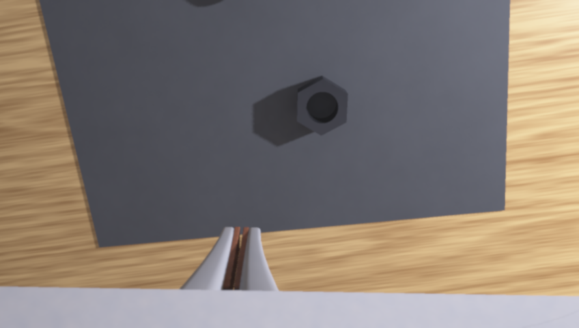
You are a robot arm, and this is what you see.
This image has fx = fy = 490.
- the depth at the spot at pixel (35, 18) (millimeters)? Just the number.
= 383
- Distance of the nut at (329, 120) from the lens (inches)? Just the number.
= 15.2
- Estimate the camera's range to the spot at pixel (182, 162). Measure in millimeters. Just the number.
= 415
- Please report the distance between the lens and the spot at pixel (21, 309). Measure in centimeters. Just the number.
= 6.3
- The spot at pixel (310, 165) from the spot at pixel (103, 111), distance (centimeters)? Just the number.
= 17.6
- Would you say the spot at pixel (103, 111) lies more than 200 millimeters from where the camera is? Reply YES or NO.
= YES
